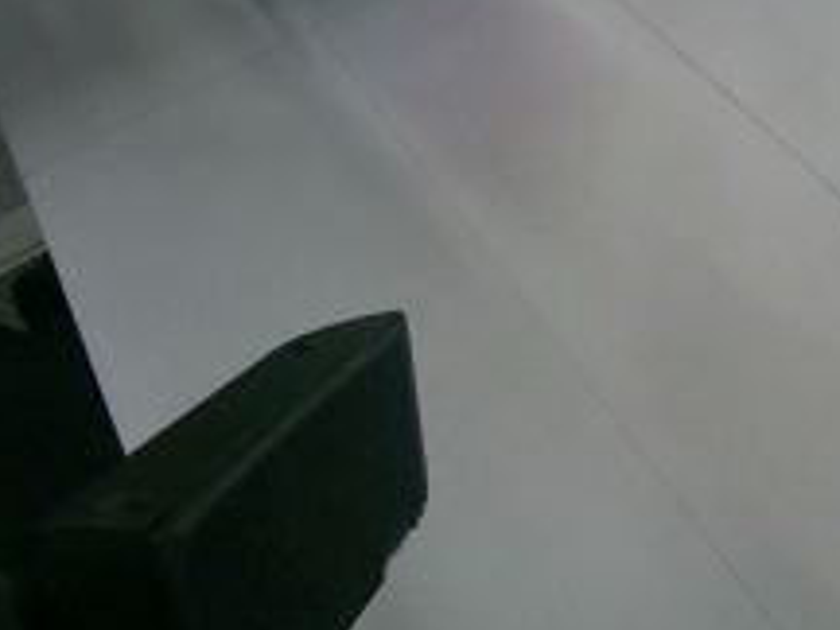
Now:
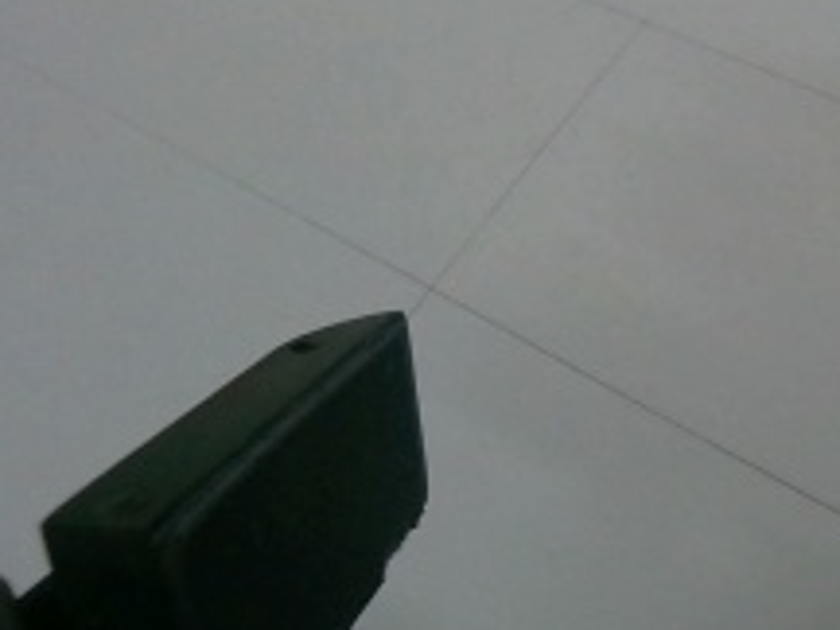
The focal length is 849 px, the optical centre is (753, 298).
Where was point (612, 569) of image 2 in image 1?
out of view
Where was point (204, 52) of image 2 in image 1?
[689, 343]
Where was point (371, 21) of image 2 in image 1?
out of view
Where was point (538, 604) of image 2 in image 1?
out of view
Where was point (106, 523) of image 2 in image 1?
on the gripper
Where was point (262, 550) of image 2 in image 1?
on the gripper
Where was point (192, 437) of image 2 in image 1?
on the gripper
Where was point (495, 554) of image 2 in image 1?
out of view
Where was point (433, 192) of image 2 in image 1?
out of view
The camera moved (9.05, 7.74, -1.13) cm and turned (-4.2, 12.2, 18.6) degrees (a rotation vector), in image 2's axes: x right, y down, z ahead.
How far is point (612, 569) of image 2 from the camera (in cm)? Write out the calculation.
Match in image 1: out of view, so can't triangulate
Depth ≈ 17.0 cm
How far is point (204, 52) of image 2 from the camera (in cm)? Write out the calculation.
Match in image 1: (689, 343)
Lens distortion: small
With the camera's turn undone = (689, 343) rotated by (4.2, -12.2, -18.6) degrees = (513, 331)
Disparity in x = 513 − 204 = 309 px
Pixels from centre = 513 − 753 = -240 px
Depth = (focal length × move right − pixels from centre × move ahead) ÷ disparity = (849 × 9.05 − (-240) × (-1.13)) ÷ 309 = (7683.45 − 271.2) ÷ 309 = 7412.25 ÷ 309 = 24.0 cm
